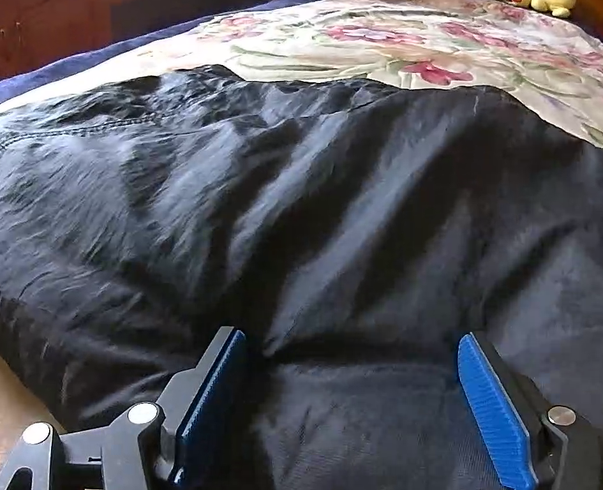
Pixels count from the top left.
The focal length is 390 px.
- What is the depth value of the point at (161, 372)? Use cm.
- around 12.1 cm
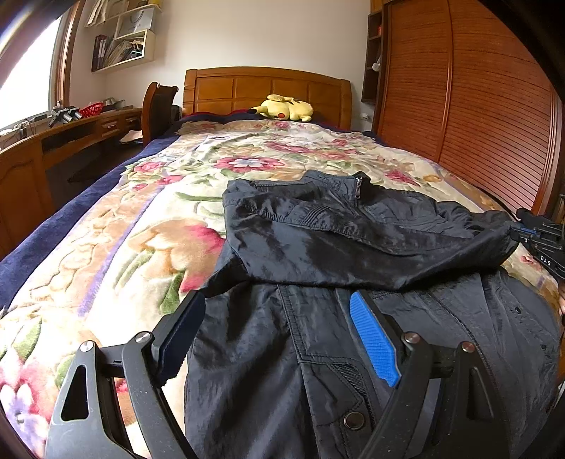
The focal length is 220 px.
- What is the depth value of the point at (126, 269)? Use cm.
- around 22.6 cm
